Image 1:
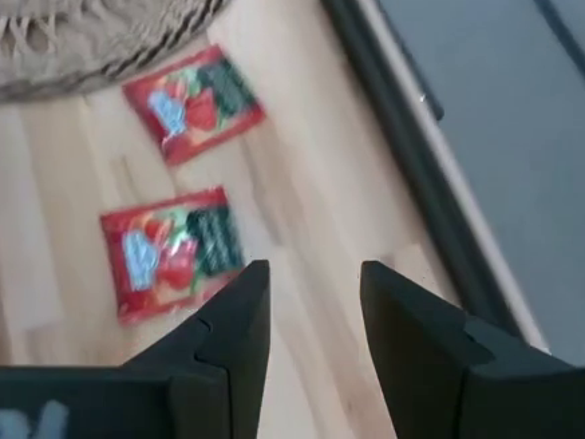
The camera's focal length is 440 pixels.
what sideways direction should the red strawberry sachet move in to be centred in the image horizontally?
Right.

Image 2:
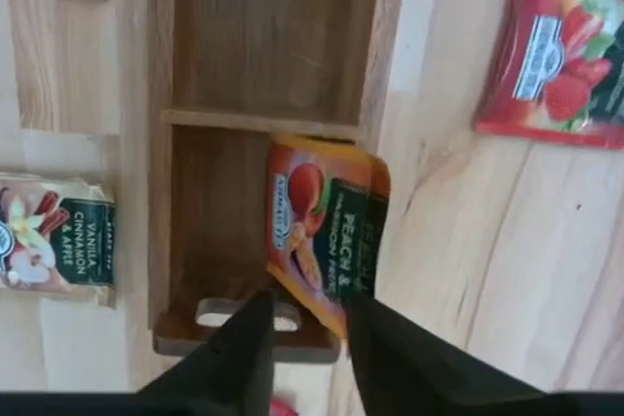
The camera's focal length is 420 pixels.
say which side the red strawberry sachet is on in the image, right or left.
Right.

